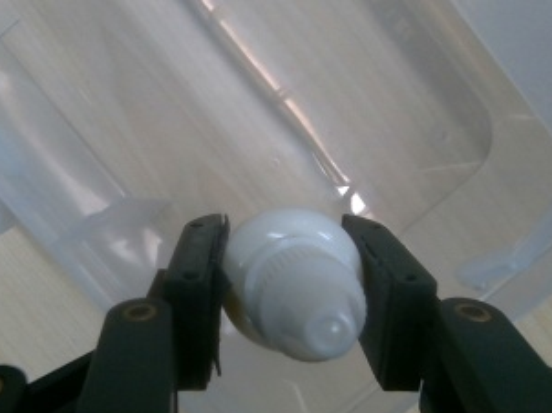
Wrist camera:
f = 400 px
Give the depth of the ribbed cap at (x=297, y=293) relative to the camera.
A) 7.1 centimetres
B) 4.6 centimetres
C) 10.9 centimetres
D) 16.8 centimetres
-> A
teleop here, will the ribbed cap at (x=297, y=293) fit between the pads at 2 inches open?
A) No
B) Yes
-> B
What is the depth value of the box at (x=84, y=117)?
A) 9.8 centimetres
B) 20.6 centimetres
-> B
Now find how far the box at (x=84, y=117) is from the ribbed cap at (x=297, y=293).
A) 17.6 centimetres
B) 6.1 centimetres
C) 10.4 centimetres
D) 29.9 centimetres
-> A
